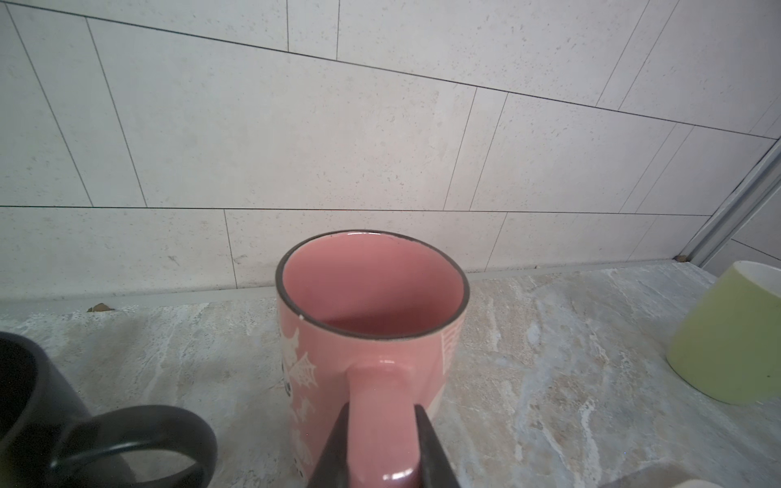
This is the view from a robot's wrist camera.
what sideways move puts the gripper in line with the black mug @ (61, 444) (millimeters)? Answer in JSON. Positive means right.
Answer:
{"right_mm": -107}
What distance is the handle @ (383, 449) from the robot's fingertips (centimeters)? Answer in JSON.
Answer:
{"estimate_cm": 3.8}
